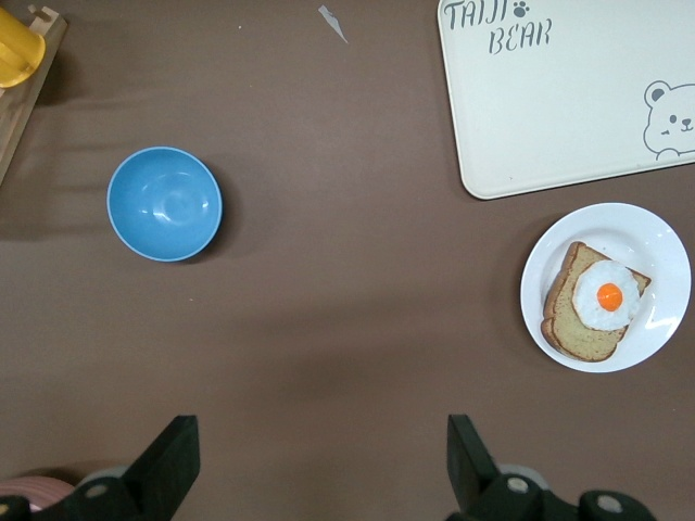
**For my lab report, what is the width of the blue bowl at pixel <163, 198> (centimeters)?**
13.4 cm

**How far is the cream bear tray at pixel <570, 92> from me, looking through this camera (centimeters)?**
53.6 cm

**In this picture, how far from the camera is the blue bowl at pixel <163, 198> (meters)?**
0.534 m

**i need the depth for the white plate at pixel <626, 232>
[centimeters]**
54.1 cm

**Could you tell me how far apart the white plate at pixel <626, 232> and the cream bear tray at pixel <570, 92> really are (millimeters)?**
194 mm

